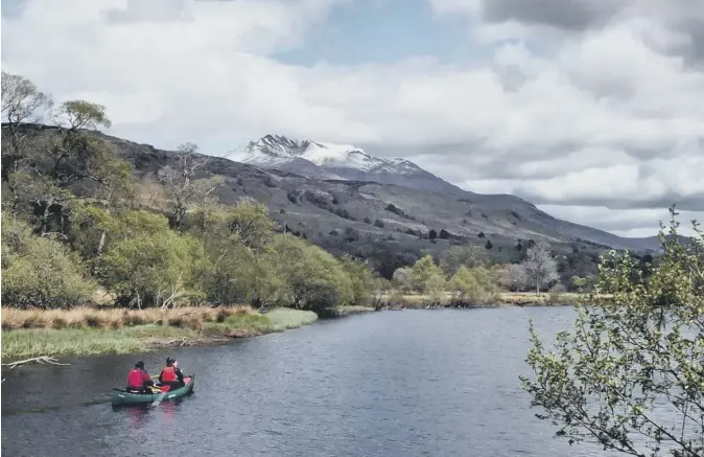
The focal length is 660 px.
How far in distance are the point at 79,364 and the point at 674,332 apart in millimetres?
49126

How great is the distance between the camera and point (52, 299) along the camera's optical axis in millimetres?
68000

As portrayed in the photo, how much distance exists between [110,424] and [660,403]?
1427 inches

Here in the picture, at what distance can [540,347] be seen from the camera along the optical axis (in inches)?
878

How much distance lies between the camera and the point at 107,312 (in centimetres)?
7031

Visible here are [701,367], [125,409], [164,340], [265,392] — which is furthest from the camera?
[164,340]

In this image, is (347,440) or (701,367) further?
(347,440)

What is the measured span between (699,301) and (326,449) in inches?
879

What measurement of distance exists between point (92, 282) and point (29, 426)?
40.7m

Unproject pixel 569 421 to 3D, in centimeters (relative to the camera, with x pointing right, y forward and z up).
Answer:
(681, 2069, -605)

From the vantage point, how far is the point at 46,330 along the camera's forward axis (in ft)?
199

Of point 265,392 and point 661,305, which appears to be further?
point 265,392

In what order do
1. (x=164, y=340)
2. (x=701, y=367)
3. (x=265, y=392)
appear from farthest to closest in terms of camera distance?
1. (x=164, y=340)
2. (x=265, y=392)
3. (x=701, y=367)

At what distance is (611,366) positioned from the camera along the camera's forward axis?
63.8 ft

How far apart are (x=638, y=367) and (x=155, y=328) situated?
1919 inches

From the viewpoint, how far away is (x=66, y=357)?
58.2 metres

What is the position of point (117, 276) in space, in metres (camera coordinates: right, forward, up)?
(-27.66, 78.00, -5.67)

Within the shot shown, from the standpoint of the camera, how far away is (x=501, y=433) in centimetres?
3931

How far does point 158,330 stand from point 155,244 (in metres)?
11.9

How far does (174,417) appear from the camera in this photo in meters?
41.1

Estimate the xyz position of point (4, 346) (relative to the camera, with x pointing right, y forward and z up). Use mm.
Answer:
(-28727, 54688, -9763)

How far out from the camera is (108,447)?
33844mm
